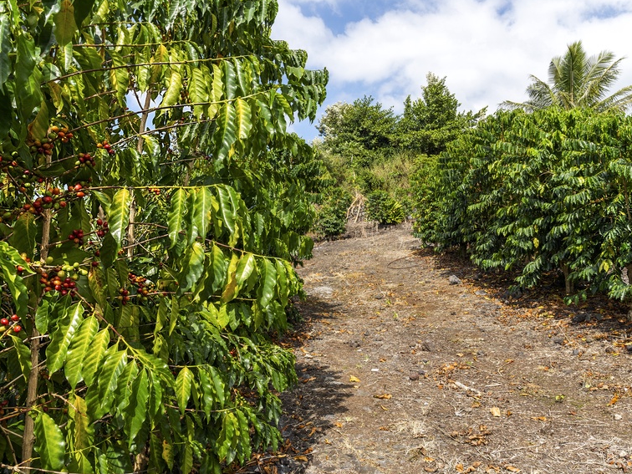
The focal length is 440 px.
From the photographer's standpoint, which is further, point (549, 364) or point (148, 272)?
point (549, 364)

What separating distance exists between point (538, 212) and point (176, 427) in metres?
8.39

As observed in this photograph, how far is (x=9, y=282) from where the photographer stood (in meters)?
1.24

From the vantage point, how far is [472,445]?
14.6 ft

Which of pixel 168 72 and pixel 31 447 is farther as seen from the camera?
pixel 168 72

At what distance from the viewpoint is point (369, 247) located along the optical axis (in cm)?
1829

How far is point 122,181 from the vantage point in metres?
2.61

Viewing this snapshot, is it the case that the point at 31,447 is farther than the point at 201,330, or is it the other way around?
the point at 201,330

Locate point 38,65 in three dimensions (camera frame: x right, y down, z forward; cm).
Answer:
(-96, -59, 152)

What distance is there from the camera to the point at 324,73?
4.15 meters

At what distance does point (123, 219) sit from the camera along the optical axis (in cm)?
162

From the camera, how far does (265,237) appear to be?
3.27 meters

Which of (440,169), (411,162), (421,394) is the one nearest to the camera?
(421,394)

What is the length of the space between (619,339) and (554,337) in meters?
0.86

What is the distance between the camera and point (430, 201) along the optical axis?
14.4m

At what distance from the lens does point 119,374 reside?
1491mm

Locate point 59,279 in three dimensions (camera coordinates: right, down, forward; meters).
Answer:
(-1.00, 0.17, 1.73)

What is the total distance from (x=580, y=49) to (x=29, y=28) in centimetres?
3035

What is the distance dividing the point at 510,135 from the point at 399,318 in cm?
441

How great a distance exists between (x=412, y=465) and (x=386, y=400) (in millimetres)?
1405

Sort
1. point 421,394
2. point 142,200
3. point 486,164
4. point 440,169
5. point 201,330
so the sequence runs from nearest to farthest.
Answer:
point 142,200 < point 201,330 < point 421,394 < point 486,164 < point 440,169

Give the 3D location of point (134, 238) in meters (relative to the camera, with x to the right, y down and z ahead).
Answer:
(-1.34, 0.01, 3.27)

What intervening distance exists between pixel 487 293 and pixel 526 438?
596 centimetres
